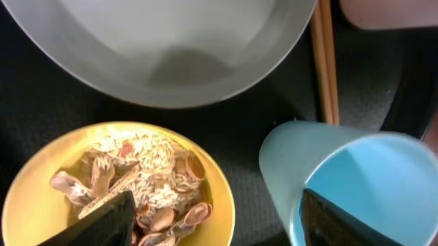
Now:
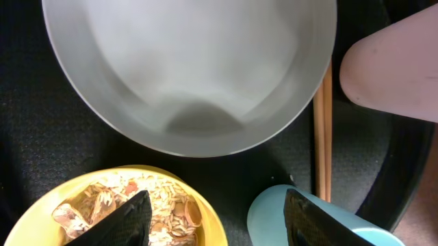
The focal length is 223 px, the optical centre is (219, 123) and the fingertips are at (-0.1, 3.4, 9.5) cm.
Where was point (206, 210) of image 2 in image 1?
[208, 163]
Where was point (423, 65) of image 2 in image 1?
out of view
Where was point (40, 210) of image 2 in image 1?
[33, 178]
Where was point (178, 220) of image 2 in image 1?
[181, 176]
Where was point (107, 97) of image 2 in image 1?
[80, 54]
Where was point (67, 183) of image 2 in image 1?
[52, 147]
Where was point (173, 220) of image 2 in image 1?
[176, 177]
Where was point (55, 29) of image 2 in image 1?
out of view
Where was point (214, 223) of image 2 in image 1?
[217, 175]
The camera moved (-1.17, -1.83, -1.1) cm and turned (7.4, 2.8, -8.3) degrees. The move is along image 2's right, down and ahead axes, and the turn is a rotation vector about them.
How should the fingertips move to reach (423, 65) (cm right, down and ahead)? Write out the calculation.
Match in image 1: out of view, so can't triangulate
Estimated depth ≈ 11.3 cm
Right of the camera ≈ 10.5 cm
Down from the camera ≈ -3.0 cm
Offset = (right, down, depth) − fingertips = (10.5, -3.0, 11.3) − (-0.1, 3.4, 9.5) = (10.6, -6.4, 1.8) cm
Between the fingers? no
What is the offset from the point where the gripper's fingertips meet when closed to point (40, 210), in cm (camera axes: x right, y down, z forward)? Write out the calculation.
Match in image 1: (33, 178)
Lens distortion: small
Corrected for the turn = (33, 178) rotated by (-7.4, -2.8, 8.3) degrees = (-2, 182)
Disparity in x = -2 − 40 = -42 px
Pixels from centre = -2 − 219 = -221 px
Depth = (focal length × move right − pixels from centre × move ahead) / disparity = (223 × (-1.17) − (-221) × (-1.1)) / (-42) = (-260.91 − 243.1) / (-42) = -504.01 / (-42) = 12.0 cm
Right of the camera ≈ -9.8 cm
Down from the camera ≈ 4.7 cm
Offset = (right, down, depth) − fingertips = (-9.8, 4.7, 12.0) − (-0.1, 3.4, 9.5) = (-9.7, 1.3, 2.5) cm
Between the fingers? no
